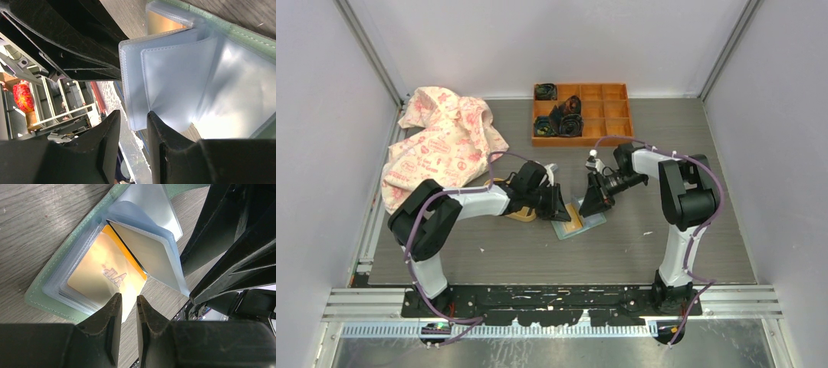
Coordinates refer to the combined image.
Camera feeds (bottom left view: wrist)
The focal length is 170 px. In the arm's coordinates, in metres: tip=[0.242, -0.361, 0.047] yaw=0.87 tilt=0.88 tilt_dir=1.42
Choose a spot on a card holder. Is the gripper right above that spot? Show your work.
Card holder: pixel (47, 284)
Going straight down, the gripper lands at: (120, 292)
Gap right in the picture ~ -0.057 m
Gap up in the picture ~ 0.026 m
Picture right, in the arm's axes = (cos(yaw), sin(yaw)) = (cos(0.87), sin(0.87)) = (0.645, 0.764)
Picture up, in the arm's axes = (-sin(yaw), cos(yaw)) = (-0.764, 0.645)
Move = gap right * picture right + gap up * picture up = -0.057 * (0.645, 0.764) + 0.026 * (-0.764, 0.645) = (-0.057, -0.027) m
Goal = tip + move = (0.242, -0.361) + (-0.057, -0.027) = (0.185, -0.388) m
Length of the move = sqrt((-0.057)**2 + (-0.027)**2) = 0.063 m
Lined up (within 0.02 m)? 0.063 >= 0.02, so no
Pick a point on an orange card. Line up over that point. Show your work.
Orange card: pixel (102, 270)
Going straight down, the gripper lands at: (120, 292)
Gap right in the picture ~ -0.018 m
Gap up in the picture ~ 0.028 m
Picture right, in the arm's axes = (cos(yaw), sin(yaw)) = (cos(0.87), sin(0.87)) = (0.645, 0.764)
Picture up, in the arm's axes = (-sin(yaw), cos(yaw)) = (-0.764, 0.645)
Move = gap right * picture right + gap up * picture up = -0.018 * (0.645, 0.764) + 0.028 * (-0.764, 0.645) = (-0.033, 0.004) m
Goal = tip + move = (0.242, -0.361) + (-0.033, 0.004) = (0.209, -0.357) m
Length of the move = sqrt((-0.033)**2 + 0.004**2) = 0.033 m
Lined up already (within 0.02 m)? 0.033 >= 0.02, so no
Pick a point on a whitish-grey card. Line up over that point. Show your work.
Whitish-grey card: pixel (142, 251)
Going straight down, the gripper lands at: (120, 292)
Gap right in the picture ~ 0.003 m
Gap up in the picture ~ 0.044 m
Picture right, in the arm's axes = (cos(yaw), sin(yaw)) = (cos(0.87), sin(0.87)) = (0.645, 0.764)
Picture up, in the arm's axes = (-sin(yaw), cos(yaw)) = (-0.764, 0.645)
Move = gap right * picture right + gap up * picture up = 0.003 * (0.645, 0.764) + 0.044 * (-0.764, 0.645) = (-0.032, 0.031) m
Goal = tip + move = (0.242, -0.361) + (-0.032, 0.031) = (0.210, -0.330) m
Length of the move = sqrt((-0.032)**2 + 0.031**2) = 0.045 m
Lined up already (within 0.02 m)? 0.045 >= 0.02, so no
